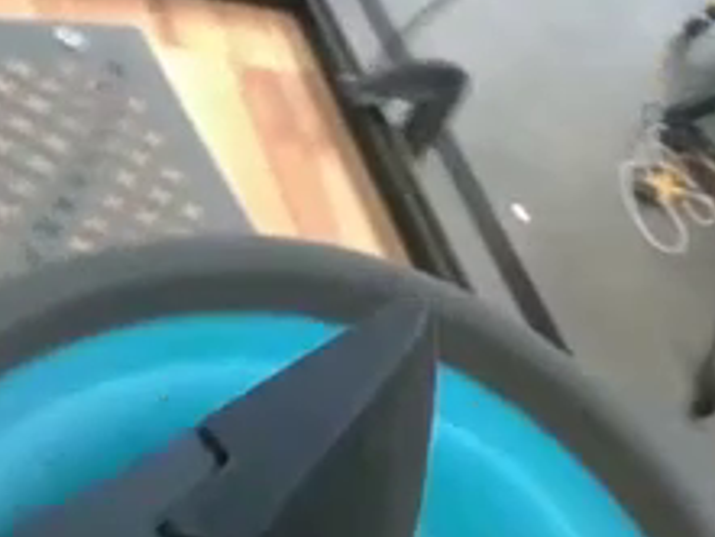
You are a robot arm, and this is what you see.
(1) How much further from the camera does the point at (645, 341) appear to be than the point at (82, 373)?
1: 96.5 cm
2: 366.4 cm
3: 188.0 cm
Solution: 3
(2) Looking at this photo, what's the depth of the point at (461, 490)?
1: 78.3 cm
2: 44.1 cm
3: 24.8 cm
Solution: 3
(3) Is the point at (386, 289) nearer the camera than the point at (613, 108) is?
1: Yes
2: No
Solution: 1
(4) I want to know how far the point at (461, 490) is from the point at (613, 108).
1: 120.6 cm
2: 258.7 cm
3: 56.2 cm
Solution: 2
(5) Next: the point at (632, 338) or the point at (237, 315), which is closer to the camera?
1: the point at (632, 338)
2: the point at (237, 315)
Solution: 2
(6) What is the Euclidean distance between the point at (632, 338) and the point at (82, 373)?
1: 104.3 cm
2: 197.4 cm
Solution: 2
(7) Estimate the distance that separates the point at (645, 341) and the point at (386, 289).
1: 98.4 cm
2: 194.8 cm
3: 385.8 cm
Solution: 2
